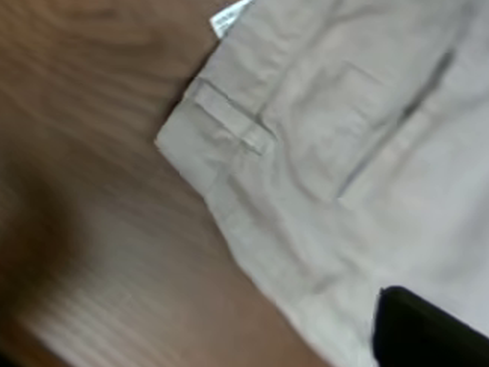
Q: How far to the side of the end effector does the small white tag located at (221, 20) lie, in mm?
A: 22 mm right
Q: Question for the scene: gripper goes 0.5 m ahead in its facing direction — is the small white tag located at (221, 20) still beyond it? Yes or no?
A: No
